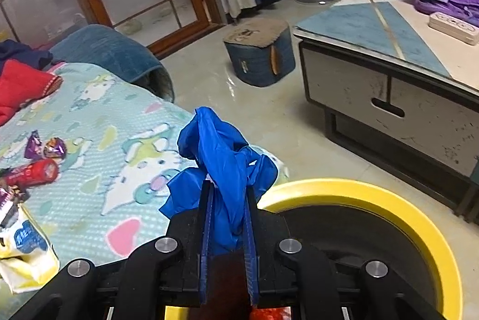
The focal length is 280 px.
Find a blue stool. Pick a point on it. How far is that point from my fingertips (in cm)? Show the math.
Where the fingertips would meet: at (229, 198), depth ≈ 12.9 cm
Blue stool: at (258, 48), depth ≈ 122.1 cm
Ahead = object depth - fingertip depth = 122.1 - 12.9 = 109.2 cm
Right of the fingertips ≈ 13.7 cm
Down from the fingertips ≈ -35.9 cm
Straight-line distance = √(ahead² + right² + down²) = √(109.2² + 13.7² + (-35.9)²) = 115.8 cm
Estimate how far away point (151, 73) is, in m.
1.037
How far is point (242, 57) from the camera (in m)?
1.305
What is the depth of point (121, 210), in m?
0.240
